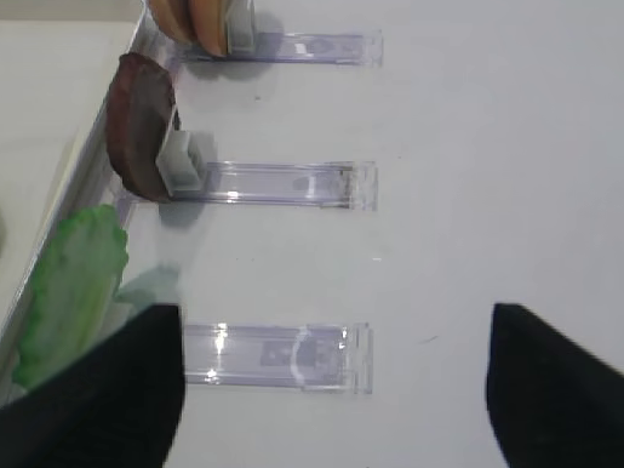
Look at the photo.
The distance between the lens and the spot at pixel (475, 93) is 42.8 centimeters.
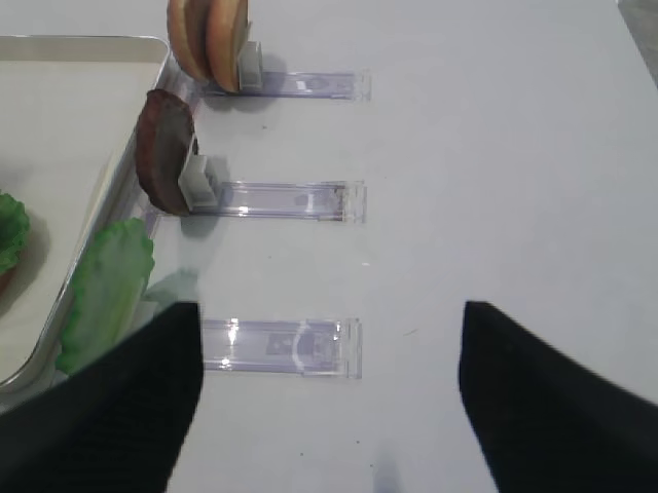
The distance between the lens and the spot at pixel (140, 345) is 9.3 centimeters.
